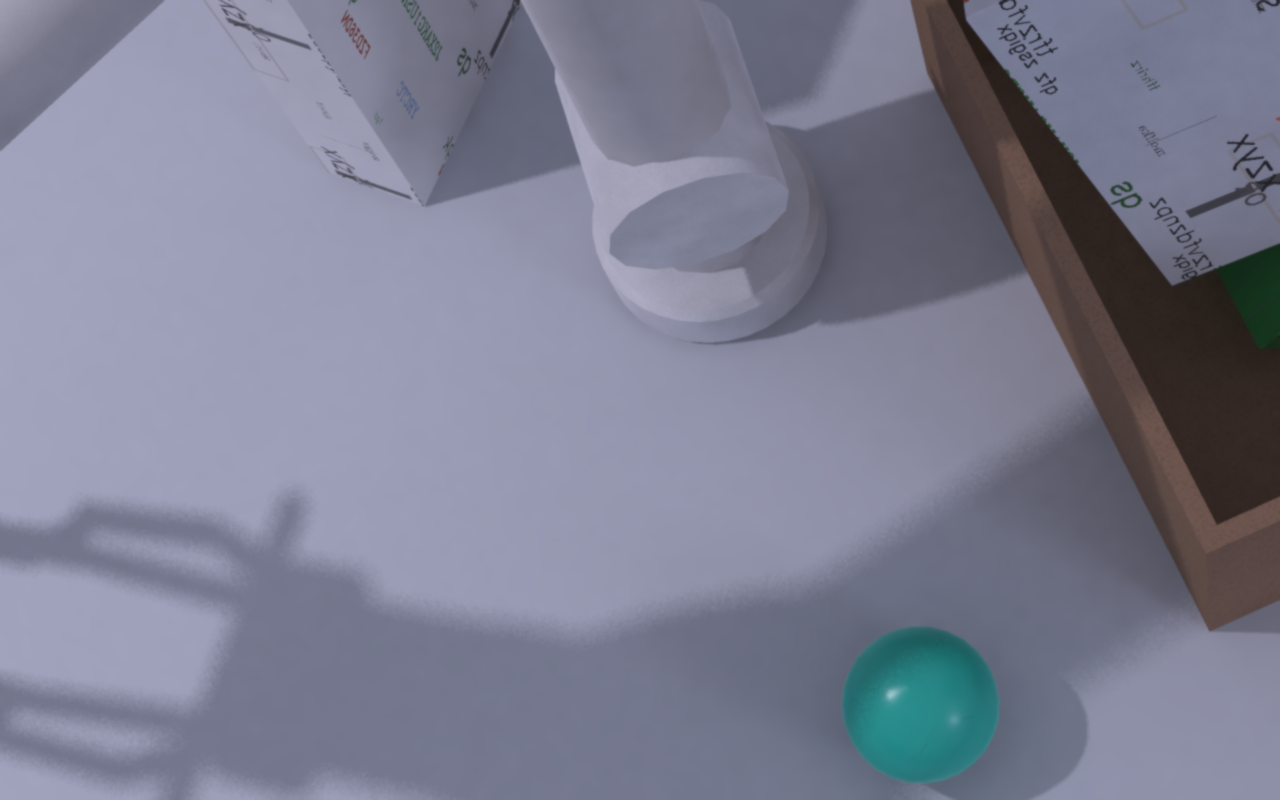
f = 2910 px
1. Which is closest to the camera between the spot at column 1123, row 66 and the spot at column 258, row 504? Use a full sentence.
Of the spot at column 1123, row 66 and the spot at column 258, row 504, the camera is closer to the spot at column 1123, row 66.
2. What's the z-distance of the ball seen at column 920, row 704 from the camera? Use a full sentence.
The distance between the lens and the ball seen at column 920, row 704 is 1.21 m.
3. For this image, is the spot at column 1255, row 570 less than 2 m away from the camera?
Yes
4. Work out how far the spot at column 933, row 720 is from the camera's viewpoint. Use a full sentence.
The z-distance from the camera to the spot at column 933, row 720 is 1.21 m.
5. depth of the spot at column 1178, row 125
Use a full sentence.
The camera is separated from the spot at column 1178, row 125 by 1.15 m.
